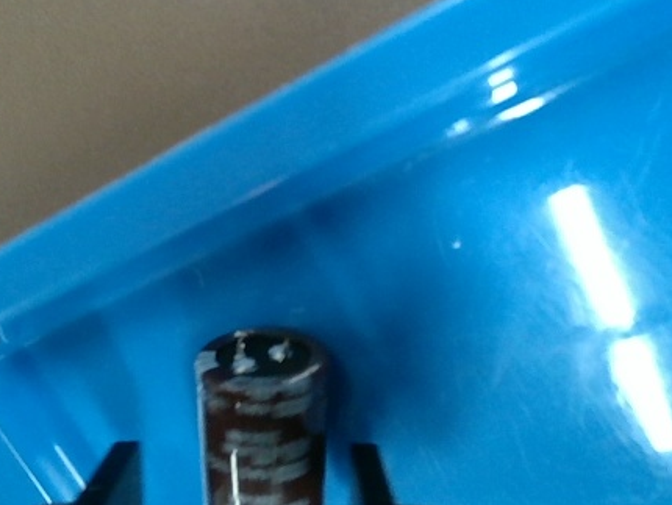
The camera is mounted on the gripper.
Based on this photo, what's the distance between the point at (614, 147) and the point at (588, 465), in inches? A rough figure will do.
roughly 3 inches

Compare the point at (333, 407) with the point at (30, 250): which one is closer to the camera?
the point at (30, 250)

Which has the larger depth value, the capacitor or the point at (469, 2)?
the capacitor

